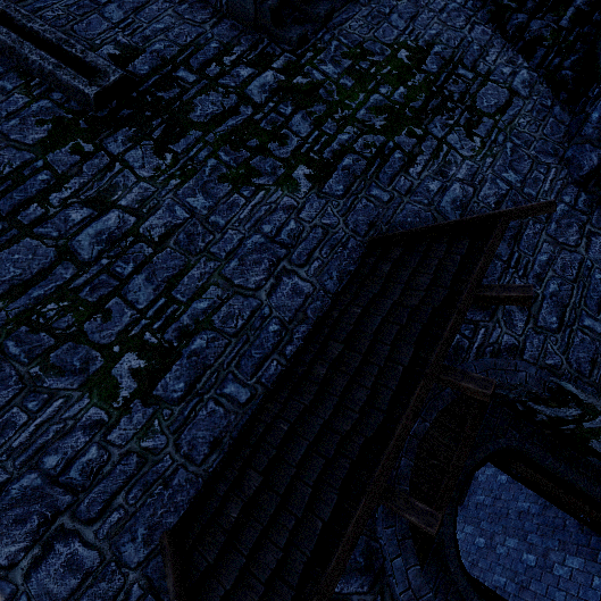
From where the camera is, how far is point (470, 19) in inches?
301

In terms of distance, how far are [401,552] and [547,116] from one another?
755 centimetres

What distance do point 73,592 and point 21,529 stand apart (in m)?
0.75

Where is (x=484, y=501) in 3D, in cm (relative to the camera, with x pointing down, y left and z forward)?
(485, -441, 840)

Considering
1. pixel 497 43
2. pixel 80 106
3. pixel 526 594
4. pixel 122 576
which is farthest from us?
pixel 497 43

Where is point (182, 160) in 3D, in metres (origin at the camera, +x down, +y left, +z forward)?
(-1.92, 1.64, 5.20)

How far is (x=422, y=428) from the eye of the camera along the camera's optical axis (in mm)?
4016

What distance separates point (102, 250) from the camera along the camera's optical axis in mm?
4482

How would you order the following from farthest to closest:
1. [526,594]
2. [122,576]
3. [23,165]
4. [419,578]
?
[526,594] > [23,165] > [419,578] > [122,576]

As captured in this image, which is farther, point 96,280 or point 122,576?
point 96,280

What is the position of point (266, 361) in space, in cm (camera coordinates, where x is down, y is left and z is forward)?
(73, 40, 420)

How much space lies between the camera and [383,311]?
4241 millimetres

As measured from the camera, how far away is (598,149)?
20.1 feet

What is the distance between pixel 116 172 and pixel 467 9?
25.4ft

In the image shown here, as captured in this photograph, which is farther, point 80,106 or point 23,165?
point 80,106

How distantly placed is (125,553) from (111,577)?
204 millimetres

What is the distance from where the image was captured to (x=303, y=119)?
231 inches

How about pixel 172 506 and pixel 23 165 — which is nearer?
pixel 172 506

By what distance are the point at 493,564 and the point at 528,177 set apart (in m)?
7.40

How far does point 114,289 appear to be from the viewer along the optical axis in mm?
4302

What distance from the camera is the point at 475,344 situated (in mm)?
4685

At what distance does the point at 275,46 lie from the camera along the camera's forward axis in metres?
6.45

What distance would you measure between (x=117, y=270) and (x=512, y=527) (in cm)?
869
